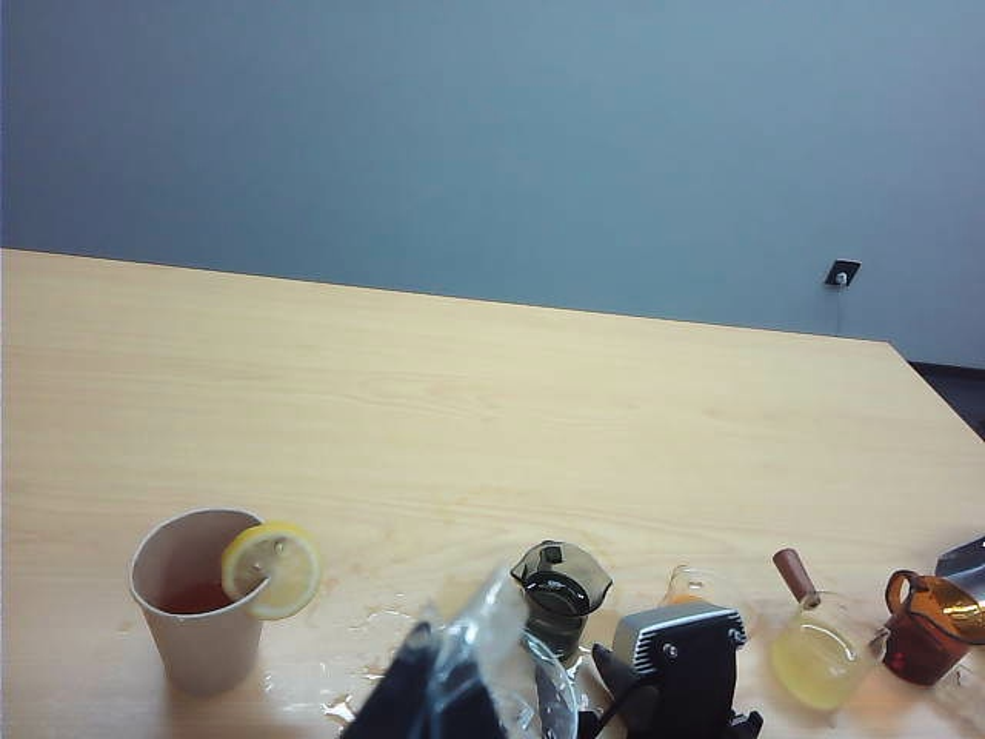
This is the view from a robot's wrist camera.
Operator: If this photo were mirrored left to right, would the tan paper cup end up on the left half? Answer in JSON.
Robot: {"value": "no"}
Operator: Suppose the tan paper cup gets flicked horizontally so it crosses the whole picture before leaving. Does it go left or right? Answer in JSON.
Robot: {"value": "right"}
